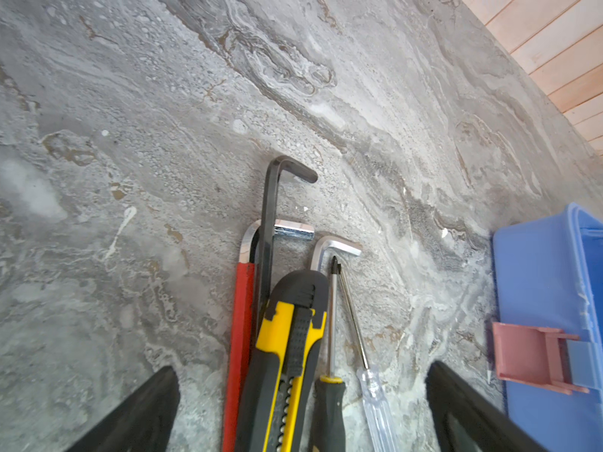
farther object (the point at (214, 245) | the point at (350, 34)) ... the point at (350, 34)
viewer distance to the point at (164, 298) ... 138 millimeters
line length the point at (357, 224) to the point at (153, 338) ... 156 millimeters
range the point at (350, 34) to the point at (20, 210) ... 286 millimeters
distance the point at (267, 353) to the point at (164, 298) ... 63 millimeters
